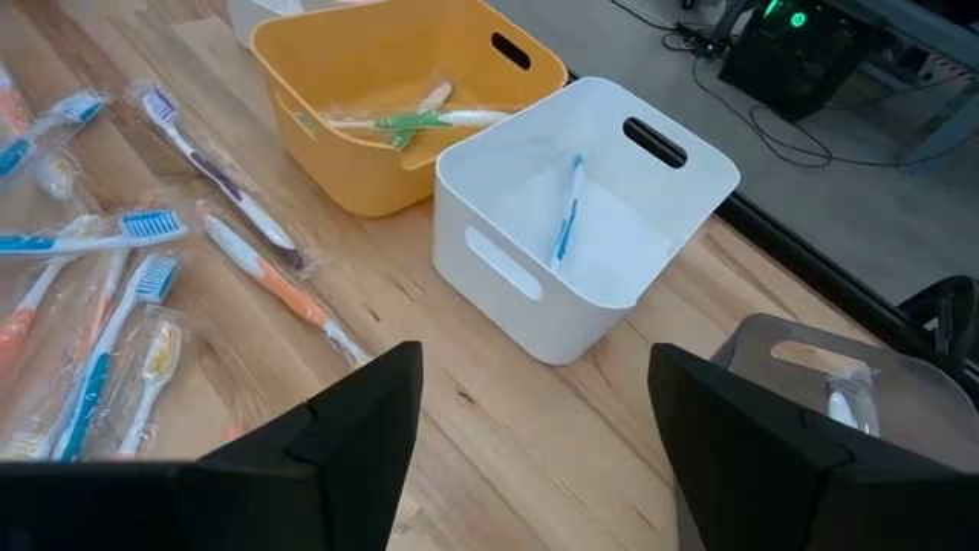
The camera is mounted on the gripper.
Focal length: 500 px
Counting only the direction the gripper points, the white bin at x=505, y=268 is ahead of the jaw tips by 16.5 centimeters.
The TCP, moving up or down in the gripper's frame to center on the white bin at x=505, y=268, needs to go 3.7 centimeters down.
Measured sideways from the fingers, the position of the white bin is 0.2 centimeters to the left.
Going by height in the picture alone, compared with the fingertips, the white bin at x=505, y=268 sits higher.
